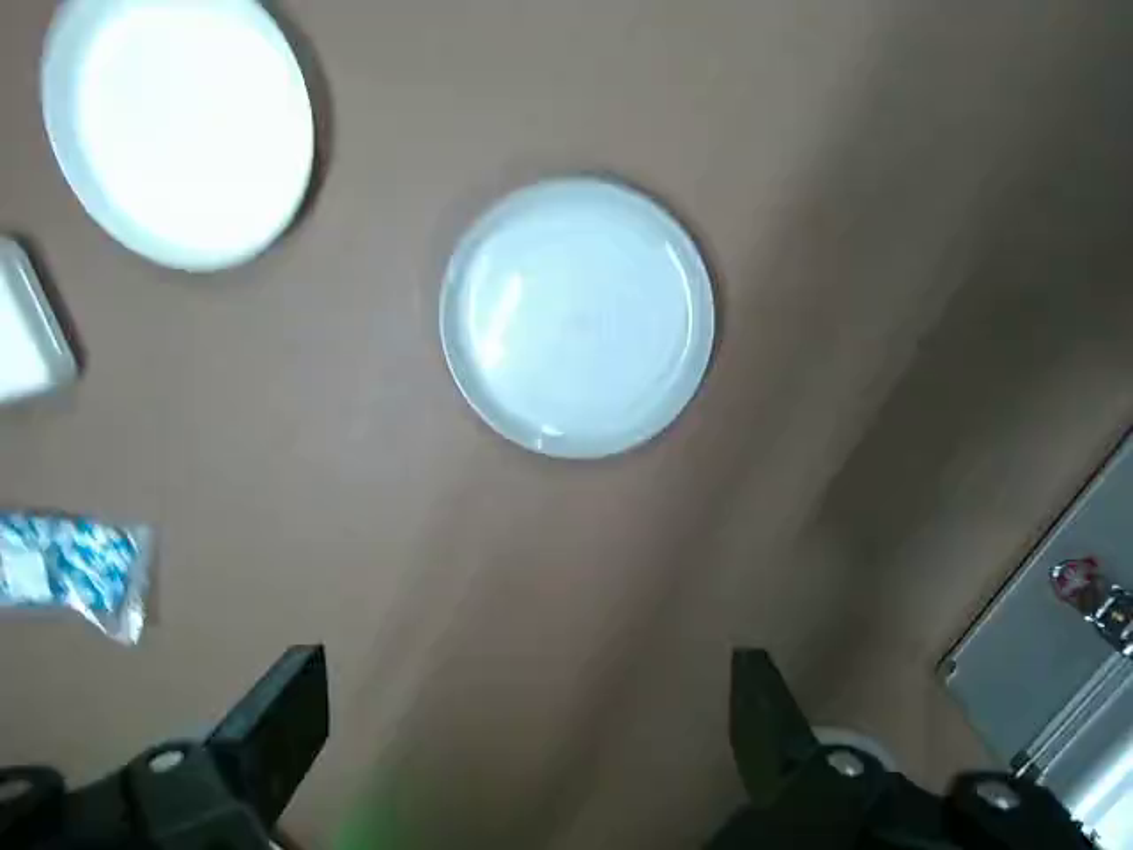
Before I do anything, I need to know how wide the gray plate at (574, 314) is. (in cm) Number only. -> 18.6
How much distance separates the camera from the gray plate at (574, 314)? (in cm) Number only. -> 47.2
